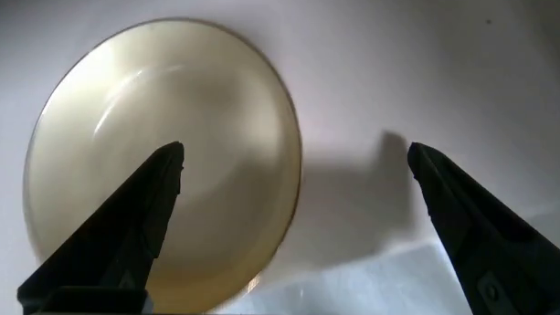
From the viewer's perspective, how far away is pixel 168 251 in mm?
158

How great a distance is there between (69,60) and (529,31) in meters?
0.267

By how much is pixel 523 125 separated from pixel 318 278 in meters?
0.114

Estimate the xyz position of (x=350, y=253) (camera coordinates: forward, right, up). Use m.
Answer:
(0.139, 0.032, -0.044)

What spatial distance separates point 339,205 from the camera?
0.145m

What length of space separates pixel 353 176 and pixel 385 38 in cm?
7.4

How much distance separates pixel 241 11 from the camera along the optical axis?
0.180 meters

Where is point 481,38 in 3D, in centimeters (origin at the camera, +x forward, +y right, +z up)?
(14.5, 9.7, 5.7)

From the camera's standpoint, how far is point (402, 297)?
131 mm

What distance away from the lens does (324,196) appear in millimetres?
148

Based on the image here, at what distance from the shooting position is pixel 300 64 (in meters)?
0.164

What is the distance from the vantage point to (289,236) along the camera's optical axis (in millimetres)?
149

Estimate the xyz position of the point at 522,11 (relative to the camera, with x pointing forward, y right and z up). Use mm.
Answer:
(143, 114, 69)

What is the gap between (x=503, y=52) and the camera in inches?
5.56

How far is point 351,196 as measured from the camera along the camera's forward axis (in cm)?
14.5

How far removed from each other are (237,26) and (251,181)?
0.308 feet

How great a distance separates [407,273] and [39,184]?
197mm

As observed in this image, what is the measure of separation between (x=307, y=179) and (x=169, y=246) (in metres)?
0.082
